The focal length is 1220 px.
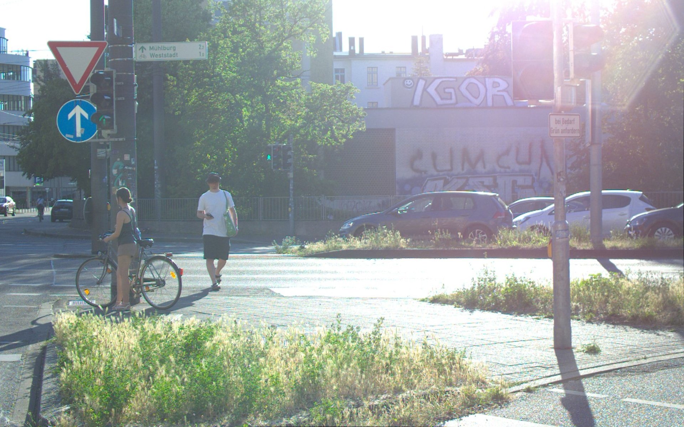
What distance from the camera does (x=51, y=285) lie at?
19870 millimetres

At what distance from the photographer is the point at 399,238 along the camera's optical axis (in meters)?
26.2

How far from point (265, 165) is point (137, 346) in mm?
35293

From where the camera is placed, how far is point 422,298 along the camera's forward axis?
1763 centimetres

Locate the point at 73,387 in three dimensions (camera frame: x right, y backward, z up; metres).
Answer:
(-1.99, -9.11, -1.32)

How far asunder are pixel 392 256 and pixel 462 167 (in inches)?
1085

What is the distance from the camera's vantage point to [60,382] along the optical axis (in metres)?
9.57

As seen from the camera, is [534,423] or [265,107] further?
[265,107]

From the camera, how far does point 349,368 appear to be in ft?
30.0

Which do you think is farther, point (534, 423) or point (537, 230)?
point (537, 230)

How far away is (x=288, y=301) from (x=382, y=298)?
59.0 inches

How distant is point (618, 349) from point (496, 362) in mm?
1483

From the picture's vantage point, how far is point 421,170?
5236cm

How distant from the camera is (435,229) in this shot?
28.7 metres

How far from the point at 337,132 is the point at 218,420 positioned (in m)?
43.3

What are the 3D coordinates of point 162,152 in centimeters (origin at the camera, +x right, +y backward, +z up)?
(-726, -4993, 231)

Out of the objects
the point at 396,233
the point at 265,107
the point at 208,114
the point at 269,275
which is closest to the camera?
the point at 269,275

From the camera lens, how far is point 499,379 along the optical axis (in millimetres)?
9581

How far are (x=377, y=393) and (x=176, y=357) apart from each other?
65.3 inches

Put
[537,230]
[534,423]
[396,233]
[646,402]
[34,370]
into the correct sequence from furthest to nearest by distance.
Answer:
[396,233] > [537,230] > [34,370] > [646,402] > [534,423]

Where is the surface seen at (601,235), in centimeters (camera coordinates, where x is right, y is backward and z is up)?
(552, -2572, -54)

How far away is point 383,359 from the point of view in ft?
29.7

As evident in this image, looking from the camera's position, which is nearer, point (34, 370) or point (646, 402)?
point (646, 402)
